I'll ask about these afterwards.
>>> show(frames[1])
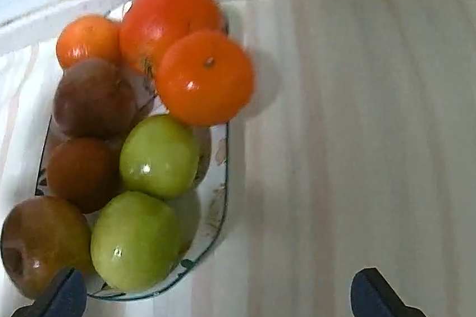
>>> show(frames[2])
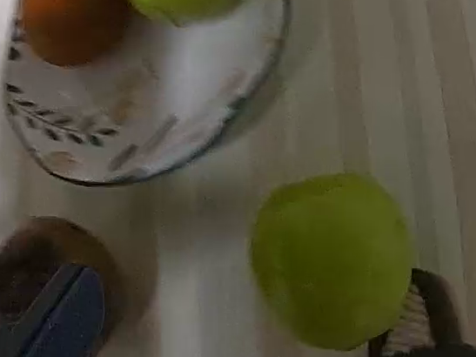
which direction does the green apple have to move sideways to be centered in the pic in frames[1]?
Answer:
right
